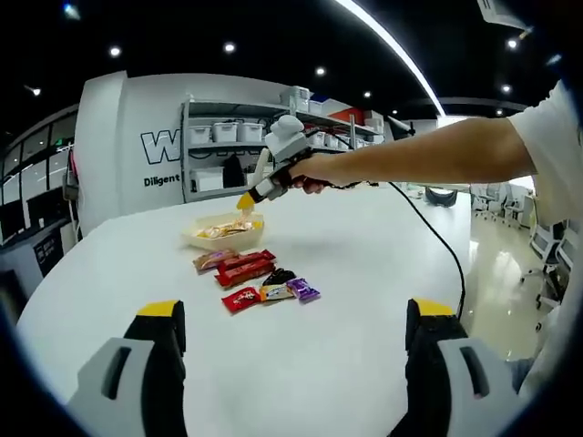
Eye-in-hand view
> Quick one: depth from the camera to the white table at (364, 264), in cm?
The white table at (364, 264) has a depth from the camera of 29.6 centimeters.
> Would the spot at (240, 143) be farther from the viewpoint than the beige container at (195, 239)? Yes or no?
yes
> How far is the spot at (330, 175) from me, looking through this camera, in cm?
The spot at (330, 175) appears at a camera distance of 31.8 centimeters.
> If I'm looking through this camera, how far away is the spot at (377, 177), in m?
The distance between the lens and the spot at (377, 177) is 0.284 meters.
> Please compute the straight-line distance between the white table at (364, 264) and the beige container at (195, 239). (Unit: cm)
Taking depth into account, the white table at (364, 264) and the beige container at (195, 239) are 32.7 centimeters apart.
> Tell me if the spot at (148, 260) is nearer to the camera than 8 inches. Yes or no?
no
